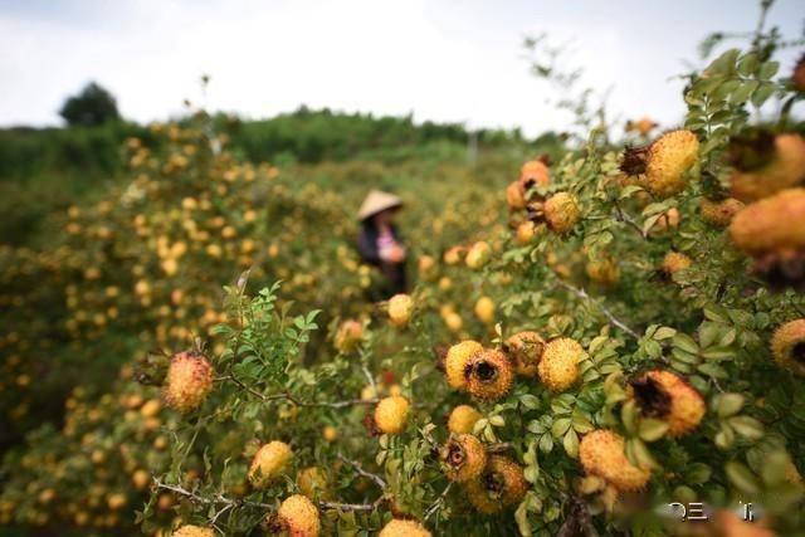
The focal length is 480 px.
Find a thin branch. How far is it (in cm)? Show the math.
Position in the image: (298, 400)
Opposite edges: (215, 379), (376, 403)
Size in pixels = √((376 − 215)² + (403 − 379)²) = 163 px
True size ≈ 12.8 cm
Depth = focal length × true size ÷ size in pixels = 480 × 12.8 ÷ 163 = 37.7 cm
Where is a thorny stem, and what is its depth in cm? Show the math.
Position in the image: (262, 506)
Opposite edges: (156, 486), (375, 508)
Size in pixels = √((375 − 156)² + (508 − 486)²) = 220 px
True size ≈ 14.7 cm
Depth = focal length × true size ÷ size in pixels = 480 × 14.7 ÷ 220 = 32.1 cm
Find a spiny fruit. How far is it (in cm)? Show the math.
Position in the image: (610, 460)
Opposite edges: (584, 437), (642, 487)
Size in pixels = √((642 − 584)² + (487 − 437)²) = 77 px
True size ≈ 4.0 cm
Depth = focal length × true size ÷ size in pixels = 480 × 4.0 ÷ 77 = 24.9 cm
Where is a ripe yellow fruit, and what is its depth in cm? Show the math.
Position in the image: (669, 401)
Opposite edges: (635, 379), (699, 421)
Size in pixels = √((699 − 635)² + (421 − 379)²) = 77 px
True size ≈ 3.9 cm
Depth = focal length × true size ÷ size in pixels = 480 × 3.9 ÷ 77 = 24.3 cm
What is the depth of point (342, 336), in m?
0.46
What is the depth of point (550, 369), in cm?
30.3
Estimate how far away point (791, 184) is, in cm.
21.3
